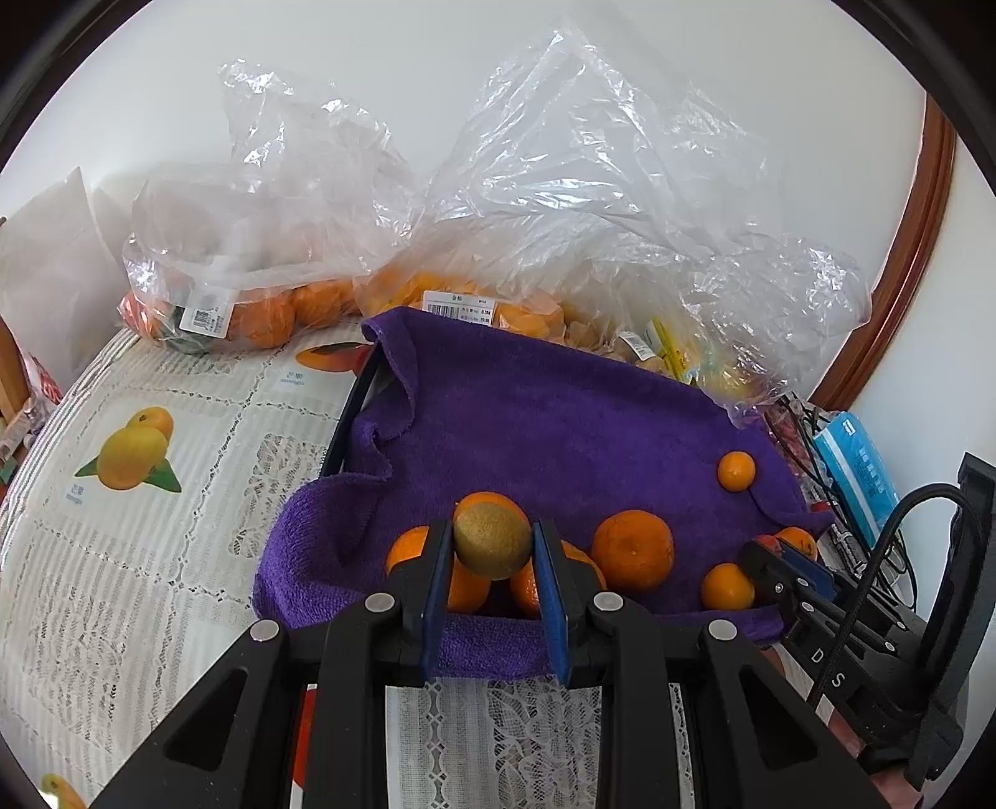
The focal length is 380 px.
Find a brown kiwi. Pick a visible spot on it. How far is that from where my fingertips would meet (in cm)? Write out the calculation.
Where the fingertips would meet: at (491, 531), depth ≈ 13.1 cm
Brown kiwi: at (492, 540), depth ≈ 10.9 cm
Forward = object depth - fingertip depth = 10.9 - 13.1 = -2.2 cm
Right of the fingertips ≈ 0.0 cm
Down from the fingertips ≈ -0.3 cm
Total distance = √(forward² + right² + down²) = √((-2.2)² + 0.0² + (-0.3)²) = 2.2 cm
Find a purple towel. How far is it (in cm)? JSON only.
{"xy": [582, 436], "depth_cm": 26.3}
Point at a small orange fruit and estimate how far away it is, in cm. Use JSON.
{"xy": [634, 546], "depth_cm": 16.4}
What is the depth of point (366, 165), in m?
0.144
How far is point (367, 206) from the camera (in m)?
0.157
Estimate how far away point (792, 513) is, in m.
0.229
